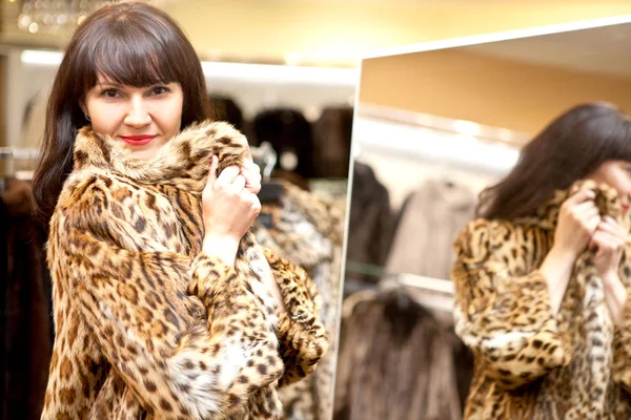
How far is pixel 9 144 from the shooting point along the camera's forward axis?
12.0ft

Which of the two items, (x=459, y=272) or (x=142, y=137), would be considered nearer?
(x=142, y=137)

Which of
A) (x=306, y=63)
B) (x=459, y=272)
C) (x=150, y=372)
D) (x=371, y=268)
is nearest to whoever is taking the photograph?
(x=150, y=372)

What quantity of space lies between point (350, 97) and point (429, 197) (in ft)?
3.07

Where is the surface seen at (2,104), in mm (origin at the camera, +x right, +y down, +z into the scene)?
(-1396, -472, 3602)

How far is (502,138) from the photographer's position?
2.10 m

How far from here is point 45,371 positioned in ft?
8.46

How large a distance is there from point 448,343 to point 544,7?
5.17 feet

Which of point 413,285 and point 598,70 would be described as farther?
point 413,285

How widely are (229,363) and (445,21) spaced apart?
8.57ft

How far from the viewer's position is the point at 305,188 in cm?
296

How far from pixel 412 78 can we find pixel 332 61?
1.60 meters

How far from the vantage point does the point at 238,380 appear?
131 cm

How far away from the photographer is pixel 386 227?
8.51 feet

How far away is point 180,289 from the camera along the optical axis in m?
1.36

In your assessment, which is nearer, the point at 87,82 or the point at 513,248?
the point at 87,82

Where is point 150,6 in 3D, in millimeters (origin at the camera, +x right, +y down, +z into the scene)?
(-311, -384, 1523)

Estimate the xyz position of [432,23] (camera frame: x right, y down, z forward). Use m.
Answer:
(0.53, -0.84, 3.62)

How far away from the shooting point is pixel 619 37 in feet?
5.91

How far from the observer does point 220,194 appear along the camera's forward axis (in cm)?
147

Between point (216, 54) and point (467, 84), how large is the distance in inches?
74.9

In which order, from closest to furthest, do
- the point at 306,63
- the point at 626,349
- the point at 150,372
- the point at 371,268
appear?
the point at 150,372, the point at 626,349, the point at 371,268, the point at 306,63

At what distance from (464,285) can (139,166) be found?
1.03 m
